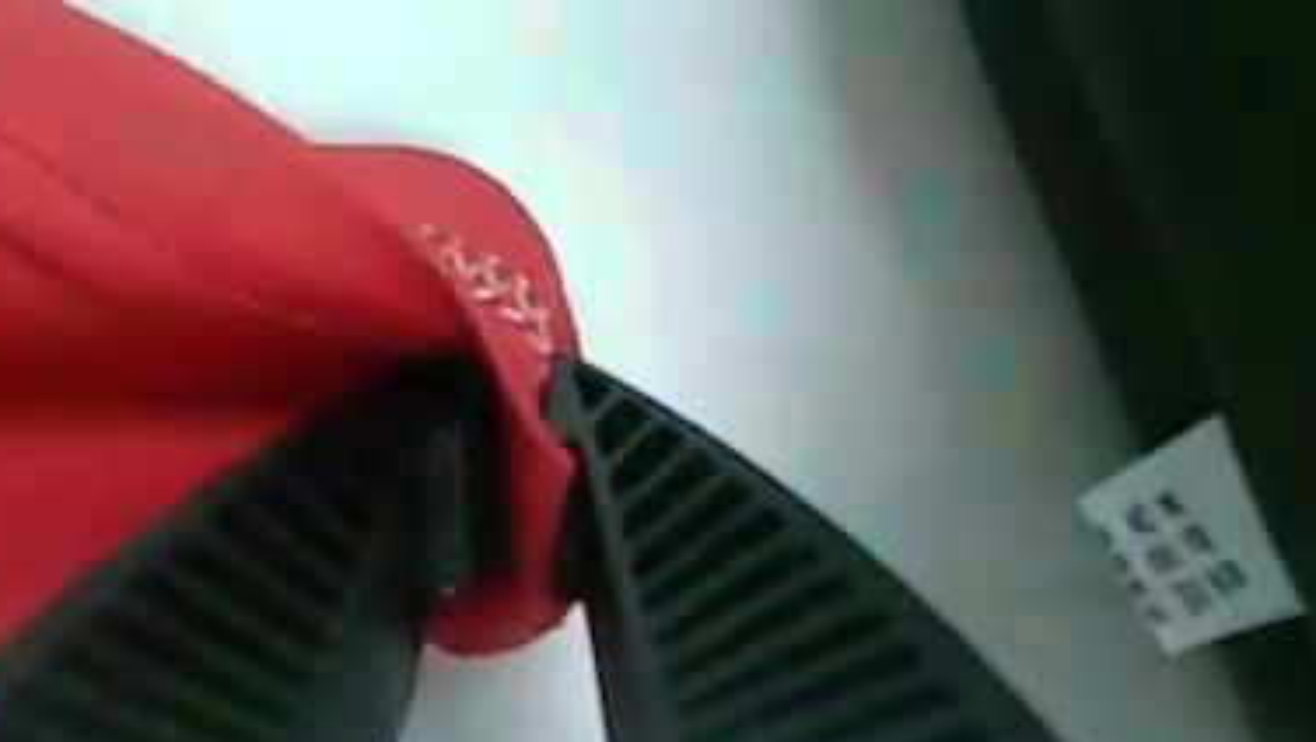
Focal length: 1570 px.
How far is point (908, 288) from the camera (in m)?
0.134
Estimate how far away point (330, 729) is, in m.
0.094
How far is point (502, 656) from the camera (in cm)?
13.3
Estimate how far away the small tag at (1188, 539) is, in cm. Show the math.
Physical size: about 1.4 cm
Edges: (1147, 456), (1237, 635)
Size in pixels = sqrt((1237 - 1147)^2 + (635 - 456)^2) = 200 px
Distance from the camera = focal length * physical size / size in pixels = 1570 * 1.4 / 200 = 11.0 cm
